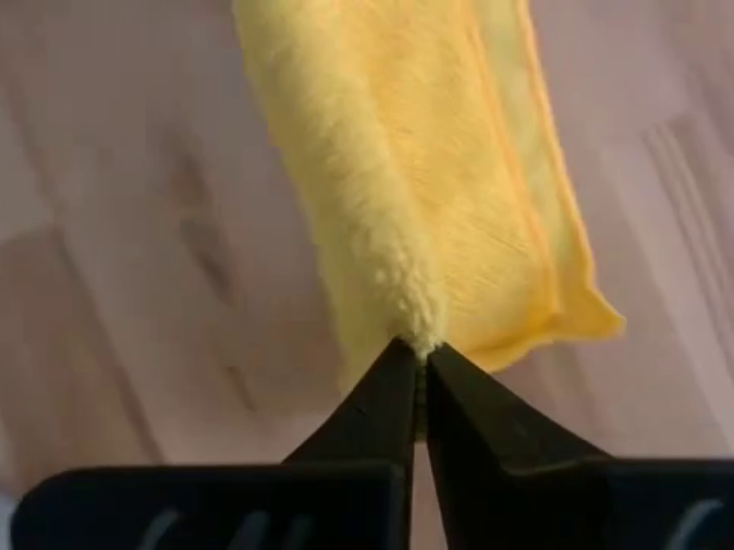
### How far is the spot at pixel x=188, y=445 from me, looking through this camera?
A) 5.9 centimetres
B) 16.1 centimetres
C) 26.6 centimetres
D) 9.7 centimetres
B)

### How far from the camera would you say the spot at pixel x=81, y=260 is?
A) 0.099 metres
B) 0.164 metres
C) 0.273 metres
B)

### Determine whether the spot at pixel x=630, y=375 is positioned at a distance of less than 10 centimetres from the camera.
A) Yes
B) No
B)

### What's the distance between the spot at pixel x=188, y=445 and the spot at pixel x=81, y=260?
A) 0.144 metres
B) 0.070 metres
B)

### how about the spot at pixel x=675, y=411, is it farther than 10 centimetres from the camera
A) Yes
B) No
A)

